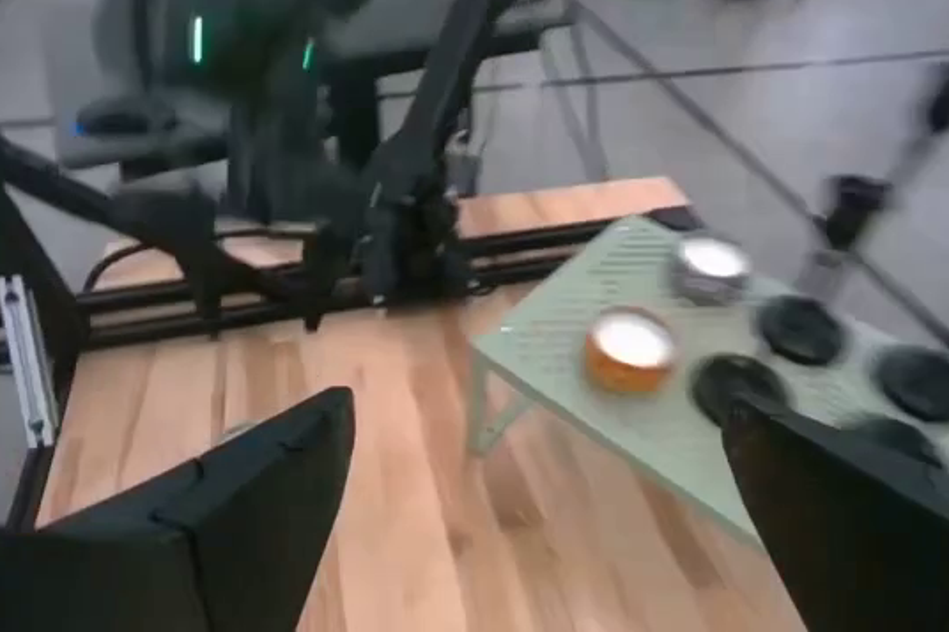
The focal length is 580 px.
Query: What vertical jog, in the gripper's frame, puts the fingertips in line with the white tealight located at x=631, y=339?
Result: Down by 9.6 centimetres
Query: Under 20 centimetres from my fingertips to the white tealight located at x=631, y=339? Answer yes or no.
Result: No
